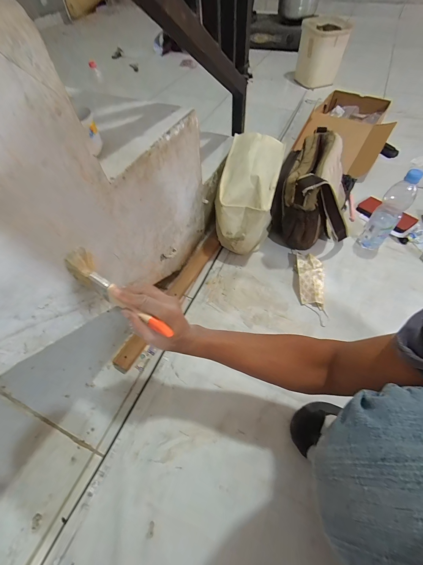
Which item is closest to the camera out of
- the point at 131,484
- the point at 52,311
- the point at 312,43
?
the point at 52,311

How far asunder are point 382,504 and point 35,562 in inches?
23.76

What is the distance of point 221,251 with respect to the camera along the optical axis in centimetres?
78.3

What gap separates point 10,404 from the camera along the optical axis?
0.567 metres

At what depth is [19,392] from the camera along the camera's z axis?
0.579 m

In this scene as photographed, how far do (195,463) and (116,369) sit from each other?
271 millimetres

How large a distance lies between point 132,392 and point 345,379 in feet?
1.466

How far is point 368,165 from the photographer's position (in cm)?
107.8

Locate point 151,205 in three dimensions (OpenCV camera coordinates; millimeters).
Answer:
(-117, -151, 483)

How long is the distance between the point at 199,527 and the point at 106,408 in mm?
289

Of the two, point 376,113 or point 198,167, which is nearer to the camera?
point 198,167

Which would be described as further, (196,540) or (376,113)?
(376,113)

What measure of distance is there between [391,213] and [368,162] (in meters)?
0.527

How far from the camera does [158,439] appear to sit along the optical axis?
1.700 ft

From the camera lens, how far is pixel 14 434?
531 mm

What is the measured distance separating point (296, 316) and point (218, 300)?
0.701ft

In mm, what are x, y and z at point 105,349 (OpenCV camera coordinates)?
(-269, 170, 629)

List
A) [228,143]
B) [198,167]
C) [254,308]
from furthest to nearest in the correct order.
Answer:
1. [228,143]
2. [254,308]
3. [198,167]

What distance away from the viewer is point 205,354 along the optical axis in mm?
413

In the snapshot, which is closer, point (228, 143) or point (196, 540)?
point (196, 540)

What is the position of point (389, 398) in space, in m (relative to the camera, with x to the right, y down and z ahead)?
(0.135, 0.088, 0.188)

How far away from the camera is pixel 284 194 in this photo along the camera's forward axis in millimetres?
652

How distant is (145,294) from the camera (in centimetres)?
37.2
